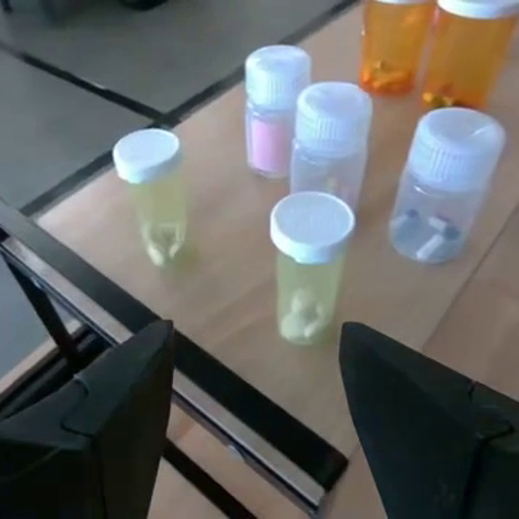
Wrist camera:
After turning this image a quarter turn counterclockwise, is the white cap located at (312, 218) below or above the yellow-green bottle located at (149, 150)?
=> above
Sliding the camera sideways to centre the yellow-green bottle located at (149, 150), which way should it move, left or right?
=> left
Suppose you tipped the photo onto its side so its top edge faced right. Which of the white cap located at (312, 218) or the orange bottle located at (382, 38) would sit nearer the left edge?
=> the white cap
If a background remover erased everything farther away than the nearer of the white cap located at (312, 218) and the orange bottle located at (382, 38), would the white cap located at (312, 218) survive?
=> yes
